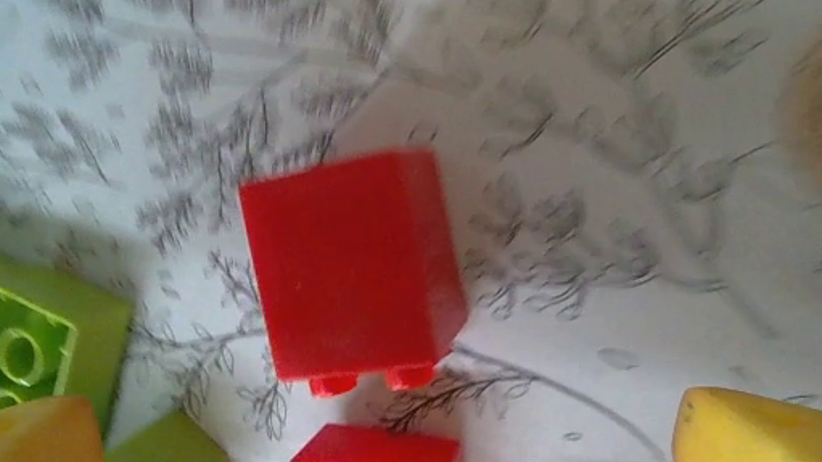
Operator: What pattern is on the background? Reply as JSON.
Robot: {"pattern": "grey branches and leaves"}
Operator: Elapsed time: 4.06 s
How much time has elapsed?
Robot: 4.06 s
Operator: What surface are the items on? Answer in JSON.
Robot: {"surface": "pale covering with a printed design"}
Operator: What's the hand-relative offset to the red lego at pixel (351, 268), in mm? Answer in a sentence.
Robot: For the tool tip to get to the red lego at pixel (351, 268), move it 6 mm left, 11 mm up and 26 mm forward.
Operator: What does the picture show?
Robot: Red and lime green toy building bricks lie on a pale, leaf-patterned surface, with yellow-orange gripper tips at the lower corners.
